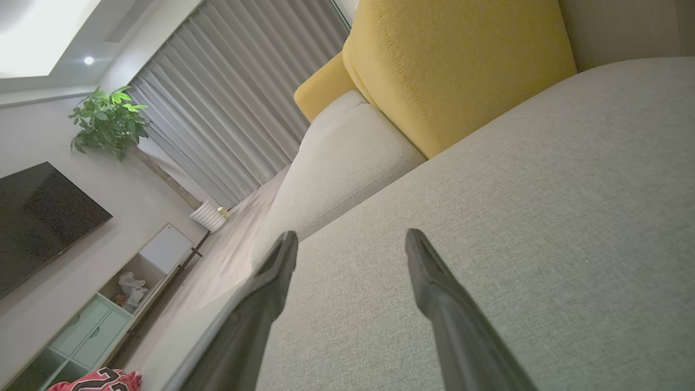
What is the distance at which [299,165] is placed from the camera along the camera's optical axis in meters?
1.186

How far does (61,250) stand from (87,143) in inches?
55.17

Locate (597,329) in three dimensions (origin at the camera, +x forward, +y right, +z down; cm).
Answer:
(15.0, 14.6, 6.6)

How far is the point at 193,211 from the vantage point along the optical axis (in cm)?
363.0

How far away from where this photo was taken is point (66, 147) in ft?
8.666

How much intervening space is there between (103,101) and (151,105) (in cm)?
78.0

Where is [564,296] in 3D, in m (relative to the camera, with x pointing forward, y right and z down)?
(0.173, 0.143, 0.052)

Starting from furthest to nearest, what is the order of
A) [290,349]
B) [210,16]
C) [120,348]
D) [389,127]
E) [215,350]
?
1. [210,16]
2. [120,348]
3. [389,127]
4. [290,349]
5. [215,350]

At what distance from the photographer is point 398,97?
1.847 feet

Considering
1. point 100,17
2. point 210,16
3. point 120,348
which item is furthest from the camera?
point 210,16

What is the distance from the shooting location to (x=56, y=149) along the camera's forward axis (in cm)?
254.2

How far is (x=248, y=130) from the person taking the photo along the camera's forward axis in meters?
3.747

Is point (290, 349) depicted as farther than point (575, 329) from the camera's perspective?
Yes

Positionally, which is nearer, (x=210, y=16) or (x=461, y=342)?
(x=461, y=342)

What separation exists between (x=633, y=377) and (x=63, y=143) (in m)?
4.075

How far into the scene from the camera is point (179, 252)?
2.687 m

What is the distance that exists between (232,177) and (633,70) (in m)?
4.337

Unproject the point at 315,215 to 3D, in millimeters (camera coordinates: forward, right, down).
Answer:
(685, -83, -4)

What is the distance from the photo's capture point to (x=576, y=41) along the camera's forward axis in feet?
1.501

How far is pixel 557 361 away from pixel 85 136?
13.287 feet

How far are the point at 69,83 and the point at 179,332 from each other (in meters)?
4.280

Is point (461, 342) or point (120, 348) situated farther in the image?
point (120, 348)

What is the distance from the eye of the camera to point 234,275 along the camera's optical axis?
5.921 feet
